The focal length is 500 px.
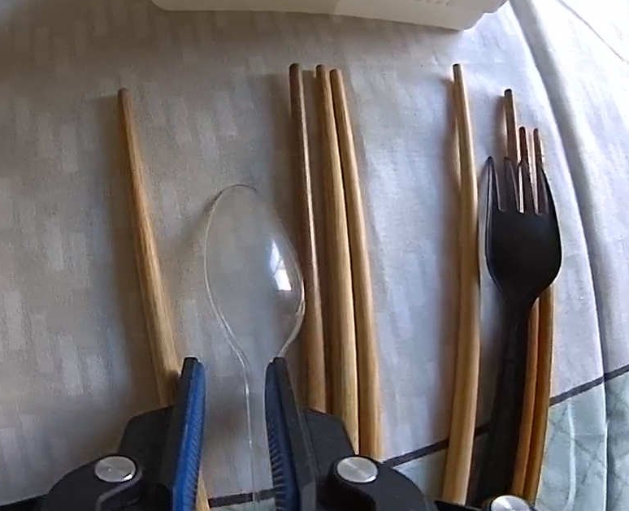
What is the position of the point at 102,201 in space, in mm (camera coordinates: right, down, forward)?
(-60, -15, 133)

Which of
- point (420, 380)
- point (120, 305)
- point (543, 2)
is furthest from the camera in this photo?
point (543, 2)

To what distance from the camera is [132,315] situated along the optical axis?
0.422ft

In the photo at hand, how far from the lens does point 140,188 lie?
13.5 centimetres

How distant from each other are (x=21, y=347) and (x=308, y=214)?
9.1 centimetres

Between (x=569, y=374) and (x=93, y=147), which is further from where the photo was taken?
(x=569, y=374)

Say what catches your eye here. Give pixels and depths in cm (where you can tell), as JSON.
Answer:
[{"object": "clear plastic spoon", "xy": [256, 256]}, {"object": "black fork", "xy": [520, 240], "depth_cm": 15.6}, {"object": "single wooden chopstick", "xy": [148, 256], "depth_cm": 13.1}]

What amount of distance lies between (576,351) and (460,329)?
5.7 centimetres

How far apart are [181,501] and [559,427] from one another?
14.5cm

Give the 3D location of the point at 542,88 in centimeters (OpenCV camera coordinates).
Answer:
(10.2, -7.1, 19.4)

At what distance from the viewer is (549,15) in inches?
8.31

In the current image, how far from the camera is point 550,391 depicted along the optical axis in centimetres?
15.7

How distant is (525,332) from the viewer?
0.154 m

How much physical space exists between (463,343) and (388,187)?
0.180ft

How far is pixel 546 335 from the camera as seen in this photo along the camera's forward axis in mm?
160

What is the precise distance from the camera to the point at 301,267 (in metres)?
0.145

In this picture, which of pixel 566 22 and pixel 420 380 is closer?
pixel 420 380

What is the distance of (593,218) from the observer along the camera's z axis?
0.186 metres
